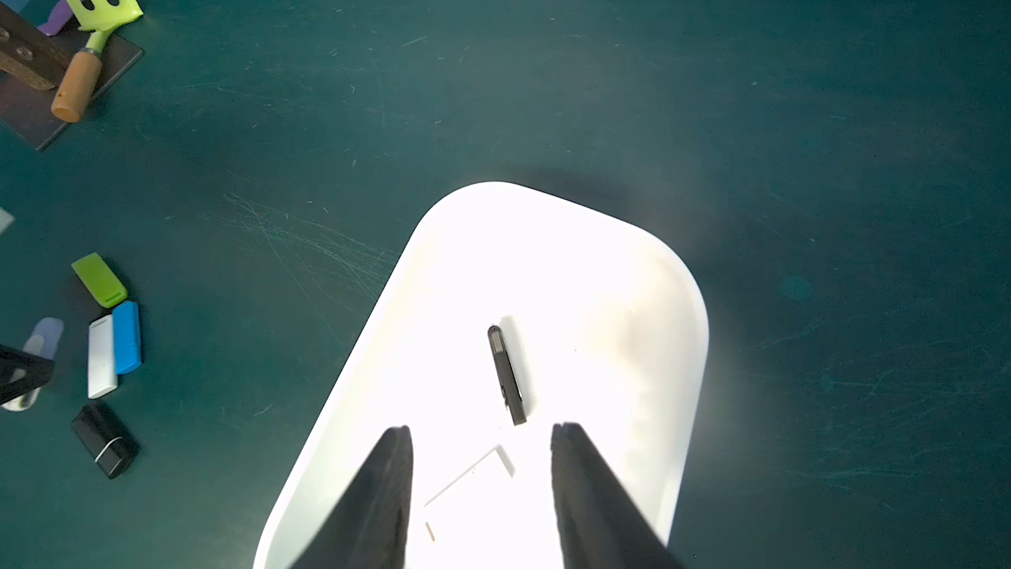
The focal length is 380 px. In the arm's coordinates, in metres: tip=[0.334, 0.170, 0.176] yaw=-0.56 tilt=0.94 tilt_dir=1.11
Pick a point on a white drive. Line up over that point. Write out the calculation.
White drive: at (471, 480)
Going straight down, the gripper lands at: (508, 451)
Error right in the image ~ -0.024 m
Error up in the image ~ -0.015 m
Image right, in the arm's axes = (cos(yaw), sin(yaw)) = (cos(-0.56), sin(-0.56)) = (0.847, -0.531)
Image up, in the arm's axes = (-sin(yaw), cos(yaw)) = (0.531, 0.847)
Move = error right * image right + error up * image up = -0.024 * (0.847, -0.531) + (-0.015) * (0.531, 0.847) = (-0.028, 0.000) m
Target = tip + move = (0.334, 0.170) + (-0.028, 0.000) = (0.306, 0.170) m
Distance to move = sqrt((-0.028)**2 + 0.000**2) = 0.028 m
Lined up already (within 0.02 m)? 0.028 >= 0.02, so no
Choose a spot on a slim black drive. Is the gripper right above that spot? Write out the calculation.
Slim black drive: at (505, 373)
Going straight down, the gripper lands at: (508, 451)
Error right in the image ~ 0.000 m
Error up in the image ~ 0.041 m
Image right, in the arm's axes = (cos(yaw), sin(yaw)) = (cos(-0.56), sin(-0.56)) = (0.847, -0.531)
Image up, in the arm's axes = (-sin(yaw), cos(yaw)) = (0.531, 0.847)
Move = error right * image right + error up * image up = 0.000 * (0.847, -0.531) + 0.041 * (0.531, 0.847) = (0.022, 0.035) m
Target = tip + move = (0.334, 0.170) + (0.022, 0.035) = (0.356, 0.205) m
Distance to move = sqrt(0.022**2 + 0.035**2) = 0.041 m
Lined up (within 0.02 m)? 0.041 >= 0.02, so no
